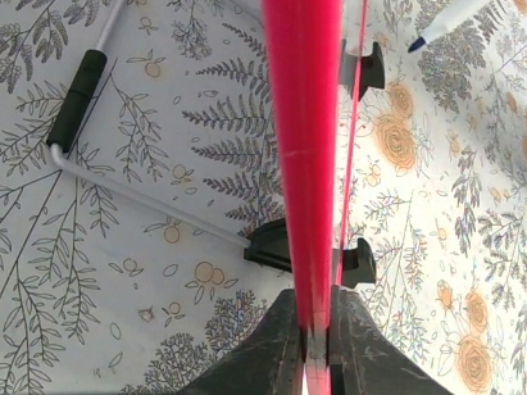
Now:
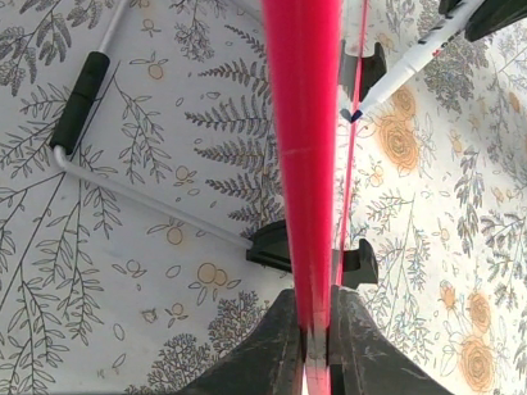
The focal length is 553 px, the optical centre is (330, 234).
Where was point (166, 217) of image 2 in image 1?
[163, 215]
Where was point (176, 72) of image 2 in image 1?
[173, 70]
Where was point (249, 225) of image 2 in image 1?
[246, 224]
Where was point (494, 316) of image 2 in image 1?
[491, 316]
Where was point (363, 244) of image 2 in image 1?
[361, 243]
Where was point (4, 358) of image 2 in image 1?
[0, 357]
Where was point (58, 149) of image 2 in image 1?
[54, 147]
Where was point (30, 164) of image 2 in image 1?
[26, 162]
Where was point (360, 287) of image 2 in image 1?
[358, 287]
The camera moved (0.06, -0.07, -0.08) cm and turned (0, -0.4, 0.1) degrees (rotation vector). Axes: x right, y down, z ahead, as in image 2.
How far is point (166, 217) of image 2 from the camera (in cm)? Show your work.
In image 1: (163, 215)
Lens distortion: small
Corrected for the turn = (163, 215) rotated by (0, 0.4, -0.1) degrees = (167, 215)
Shift in y = 215 - 217 = -2 px, too small to triangulate
Estimated depth ~ 26.6 cm
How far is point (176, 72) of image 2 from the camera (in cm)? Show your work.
In image 1: (173, 70)
Lens distortion: small
Corrected for the turn = (173, 70) rotated by (0, 0.4, -0.1) degrees = (177, 71)
Shift in x = 177 - 176 = 1 px, too small to triangulate
Estimated depth ~ 29.2 cm
